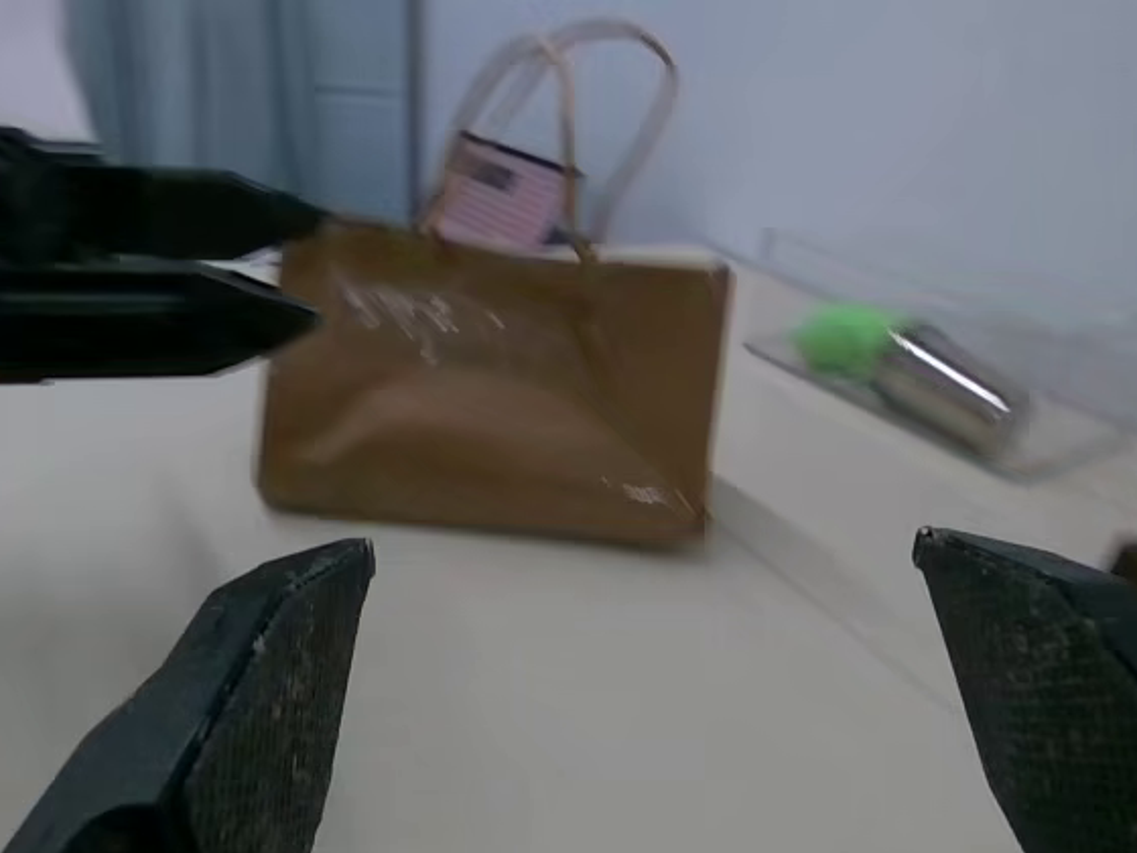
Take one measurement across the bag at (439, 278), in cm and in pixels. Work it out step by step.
True size: about 19.6 cm
Edge pixels: (282, 263), (725, 306)
Size in the image = sqrt((725 - 282)^2 + (306 - 263)^2) = 445 px
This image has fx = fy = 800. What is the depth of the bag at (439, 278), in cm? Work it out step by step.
Distance = focal length * true size / size in the image = 800 * 19.6 / 445 = 35.2 cm
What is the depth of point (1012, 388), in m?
0.498
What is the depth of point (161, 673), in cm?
6.8
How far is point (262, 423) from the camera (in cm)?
35.8
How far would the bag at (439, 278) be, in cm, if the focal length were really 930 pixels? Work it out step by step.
Distance = focal length * true size / size in the image = 930 * 19.6 / 445 = 41.0 cm
